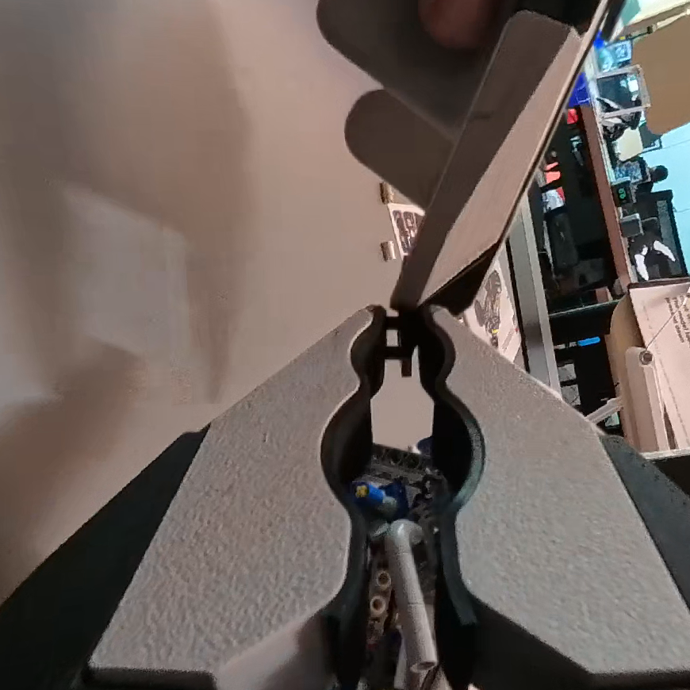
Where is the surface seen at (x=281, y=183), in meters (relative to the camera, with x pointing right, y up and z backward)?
(-0.023, 0.062, -0.255)

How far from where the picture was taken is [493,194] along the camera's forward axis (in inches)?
5.35

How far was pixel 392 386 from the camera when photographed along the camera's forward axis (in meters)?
0.308

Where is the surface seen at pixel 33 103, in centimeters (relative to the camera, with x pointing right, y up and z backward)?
(-7.2, 5.6, -15.9)

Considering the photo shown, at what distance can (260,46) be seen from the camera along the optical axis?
0.864 feet

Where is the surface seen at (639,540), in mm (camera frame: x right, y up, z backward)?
(36, -24, -74)

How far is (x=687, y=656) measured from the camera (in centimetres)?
6.1

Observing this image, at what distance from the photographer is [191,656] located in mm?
65

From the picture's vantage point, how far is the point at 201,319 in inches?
7.68

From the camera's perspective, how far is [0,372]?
0.136 meters

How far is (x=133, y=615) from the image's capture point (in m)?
0.070

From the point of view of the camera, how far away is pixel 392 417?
0.985ft
